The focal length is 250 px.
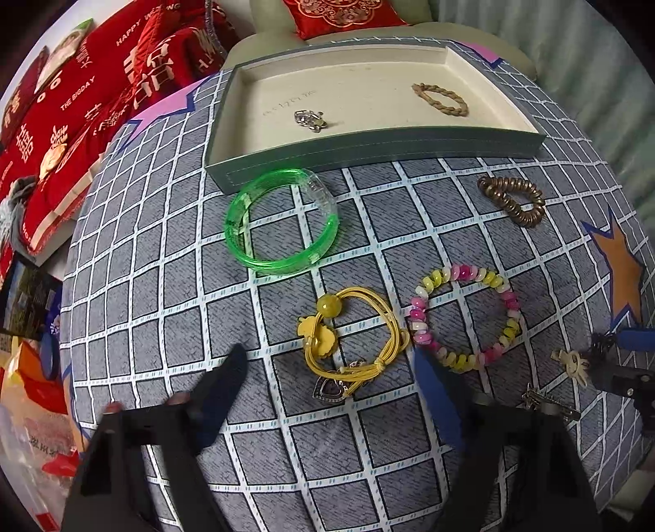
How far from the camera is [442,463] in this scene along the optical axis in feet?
0.35

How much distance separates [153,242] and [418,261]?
0.679ft

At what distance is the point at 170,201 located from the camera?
7.42 inches

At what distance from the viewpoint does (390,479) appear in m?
0.11

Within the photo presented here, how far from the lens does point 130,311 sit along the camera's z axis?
0.16 m

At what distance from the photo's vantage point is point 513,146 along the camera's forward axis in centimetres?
15.4

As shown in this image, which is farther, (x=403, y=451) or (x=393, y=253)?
(x=393, y=253)

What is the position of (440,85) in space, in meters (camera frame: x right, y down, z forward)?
(0.128, -0.226, 0.209)

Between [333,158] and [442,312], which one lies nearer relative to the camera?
[442,312]

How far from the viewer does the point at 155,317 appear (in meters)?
0.15

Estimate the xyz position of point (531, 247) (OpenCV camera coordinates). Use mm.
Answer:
(146, -23, 141)

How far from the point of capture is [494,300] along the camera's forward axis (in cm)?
13.3

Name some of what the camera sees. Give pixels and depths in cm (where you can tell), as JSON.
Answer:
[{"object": "yellow cord bracelet", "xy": [352, 332]}, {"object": "twisted brown bracelet", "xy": [439, 99]}, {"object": "small dark heart charm", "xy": [330, 388], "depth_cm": 12.8}, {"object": "checked grey cloth", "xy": [163, 253], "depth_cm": 17.0}, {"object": "shallow grey tray", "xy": [368, 153], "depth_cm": 16.2}, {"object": "clear green bangle", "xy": [283, 221]}]

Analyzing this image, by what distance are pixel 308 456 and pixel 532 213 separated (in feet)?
0.74

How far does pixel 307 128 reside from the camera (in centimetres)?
19.1

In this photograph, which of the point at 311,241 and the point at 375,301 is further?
the point at 311,241

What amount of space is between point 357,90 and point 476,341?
255 millimetres

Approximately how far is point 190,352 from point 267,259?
80 mm
